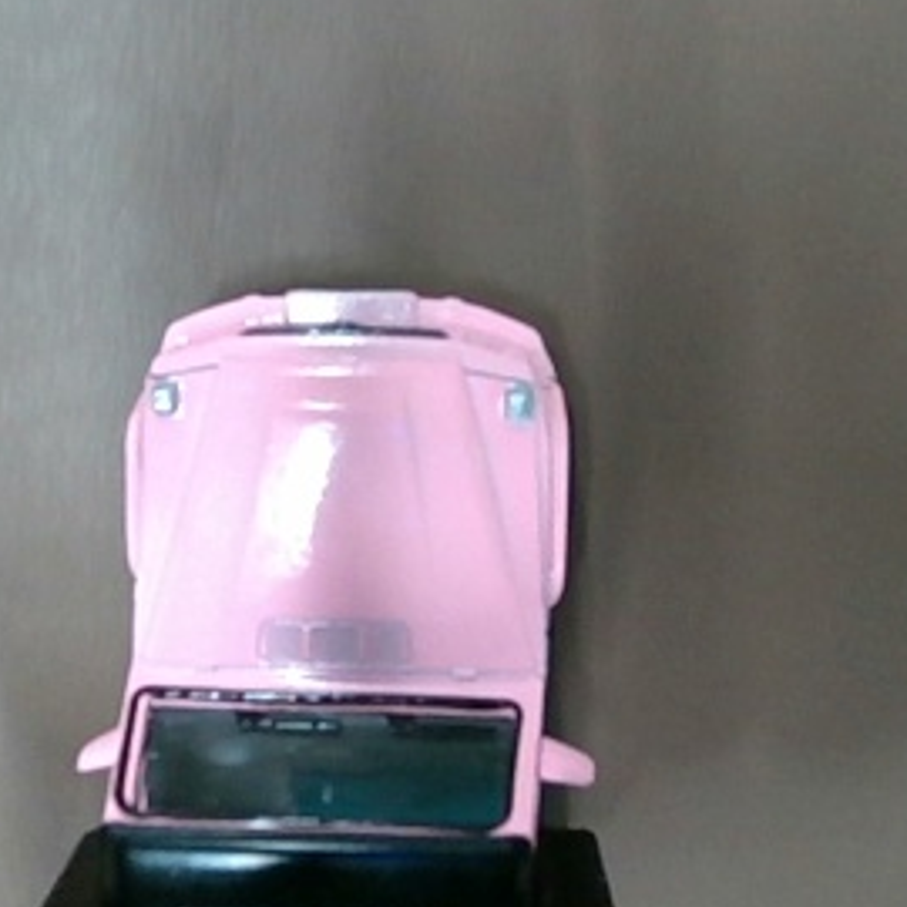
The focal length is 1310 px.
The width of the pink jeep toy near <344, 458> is 5 centimetres.
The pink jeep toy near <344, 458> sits 14 centimetres from the camera.
